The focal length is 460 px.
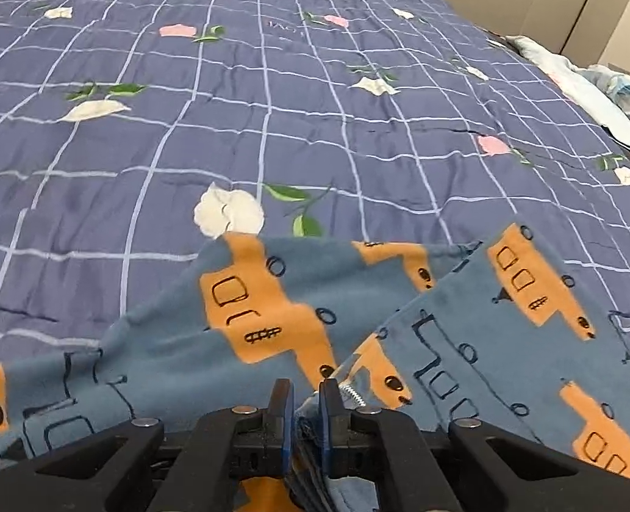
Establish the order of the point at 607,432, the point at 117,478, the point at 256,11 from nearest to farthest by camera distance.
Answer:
the point at 117,478 → the point at 607,432 → the point at 256,11

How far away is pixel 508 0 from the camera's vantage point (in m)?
1.635

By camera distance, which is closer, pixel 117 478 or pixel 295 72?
pixel 117 478

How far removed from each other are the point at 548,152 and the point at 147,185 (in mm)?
443

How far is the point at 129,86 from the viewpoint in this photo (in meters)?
0.335

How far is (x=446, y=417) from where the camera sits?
18.5 cm

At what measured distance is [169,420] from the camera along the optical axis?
15.1cm

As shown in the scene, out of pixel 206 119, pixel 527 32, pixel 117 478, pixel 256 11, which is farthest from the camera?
pixel 527 32

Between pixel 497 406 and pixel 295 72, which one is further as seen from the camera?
pixel 295 72

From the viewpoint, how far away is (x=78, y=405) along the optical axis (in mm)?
131

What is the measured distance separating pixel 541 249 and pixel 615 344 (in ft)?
0.251

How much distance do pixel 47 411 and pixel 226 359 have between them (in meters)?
0.077

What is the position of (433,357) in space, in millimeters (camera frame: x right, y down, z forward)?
(56, 48, 207)

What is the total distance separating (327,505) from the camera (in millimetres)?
143

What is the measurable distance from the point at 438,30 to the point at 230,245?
0.727 metres

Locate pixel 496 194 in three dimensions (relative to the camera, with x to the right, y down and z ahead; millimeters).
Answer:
(145, -50, 343)

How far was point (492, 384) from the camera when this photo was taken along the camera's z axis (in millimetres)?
205

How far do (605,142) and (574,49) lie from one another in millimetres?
1778

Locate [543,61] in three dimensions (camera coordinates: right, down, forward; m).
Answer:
(0.613, -0.530, 1.044)

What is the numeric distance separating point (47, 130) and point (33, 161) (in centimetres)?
3.8

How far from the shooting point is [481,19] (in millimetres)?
1701

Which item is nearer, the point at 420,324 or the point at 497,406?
the point at 497,406

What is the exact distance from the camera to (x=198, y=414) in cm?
15.9
